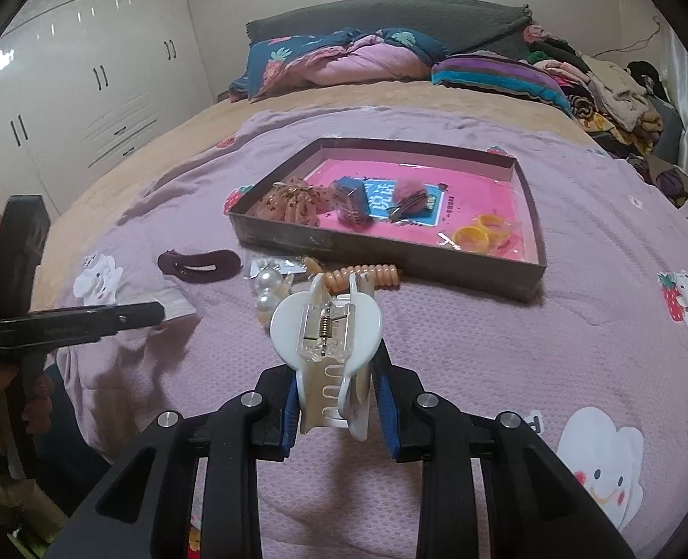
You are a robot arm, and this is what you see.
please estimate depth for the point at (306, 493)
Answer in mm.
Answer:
about 129 mm
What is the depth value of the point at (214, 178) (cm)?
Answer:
about 42.5 cm
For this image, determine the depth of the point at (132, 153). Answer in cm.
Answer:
about 164.2 cm
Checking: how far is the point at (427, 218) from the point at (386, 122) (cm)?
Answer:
about 35.0 cm
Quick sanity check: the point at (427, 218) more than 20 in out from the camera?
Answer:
no
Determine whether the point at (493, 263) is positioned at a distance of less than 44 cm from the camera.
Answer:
yes
